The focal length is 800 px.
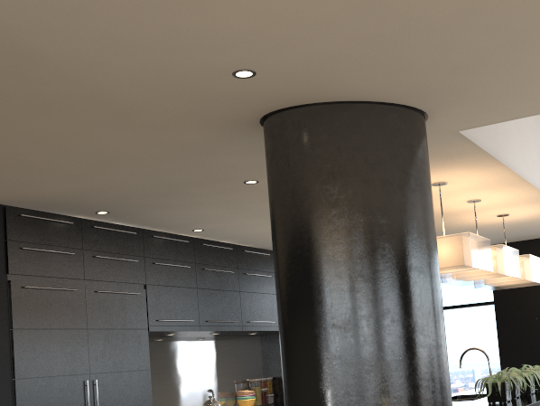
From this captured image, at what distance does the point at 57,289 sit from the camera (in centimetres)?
597

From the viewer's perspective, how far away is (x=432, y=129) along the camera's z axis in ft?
15.0

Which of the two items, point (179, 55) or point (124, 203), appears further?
point (124, 203)

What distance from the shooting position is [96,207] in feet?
19.8

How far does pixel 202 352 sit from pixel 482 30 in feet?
19.4

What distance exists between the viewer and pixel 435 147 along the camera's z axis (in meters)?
4.98

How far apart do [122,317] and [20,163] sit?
211cm

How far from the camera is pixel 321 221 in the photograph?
154 inches

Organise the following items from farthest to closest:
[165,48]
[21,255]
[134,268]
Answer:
1. [134,268]
2. [21,255]
3. [165,48]

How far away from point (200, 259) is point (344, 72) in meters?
4.21

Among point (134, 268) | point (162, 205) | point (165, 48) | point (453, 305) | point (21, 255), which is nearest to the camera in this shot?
point (165, 48)

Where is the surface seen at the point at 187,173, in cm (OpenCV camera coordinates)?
(-52, -18, 520)

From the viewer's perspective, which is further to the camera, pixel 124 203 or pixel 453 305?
pixel 453 305

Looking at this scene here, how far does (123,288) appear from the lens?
21.6ft

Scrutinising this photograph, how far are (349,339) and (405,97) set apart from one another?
1.23m

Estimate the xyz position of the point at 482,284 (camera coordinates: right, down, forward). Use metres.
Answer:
(1.99, 0.75, 7.29)

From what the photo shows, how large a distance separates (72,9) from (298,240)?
156cm

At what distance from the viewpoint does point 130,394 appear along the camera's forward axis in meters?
6.41

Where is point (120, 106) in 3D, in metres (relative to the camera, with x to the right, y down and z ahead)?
(-0.70, -0.45, 3.89)

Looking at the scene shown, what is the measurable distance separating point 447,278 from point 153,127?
2.90 metres

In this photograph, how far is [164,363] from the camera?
7914mm

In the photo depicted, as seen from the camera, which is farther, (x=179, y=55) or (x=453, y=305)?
(x=453, y=305)

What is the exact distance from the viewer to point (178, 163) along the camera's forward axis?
4952mm
